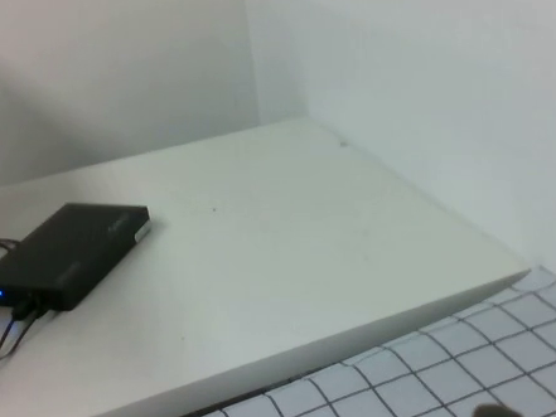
- Range to the spot at pixel (x=63, y=102), in m?
- I'd estimate 1.208 m.
- From where this photo was taken, how far away is the spot at pixel (x=180, y=363), in m?
- 0.682 m, roughly.
- What's the distance from my viewpoint to the spot at pixel (x=163, y=300), in m?
- It's 0.781 m away.
- Estimate the camera's range to the spot at pixel (x=525, y=209). (in m)
- It's about 0.731 m away.
- Give me the depth of the spot at pixel (x=130, y=398). (in m)
- 0.648 m.
- Let me know the depth of the spot at pixel (x=353, y=92). (in m)
- That's 1.012 m.
- Find the distance between the spot at pixel (x=525, y=209) and the spot at pixel (x=17, y=92). (in m)
- Somewhere around 0.787 m.
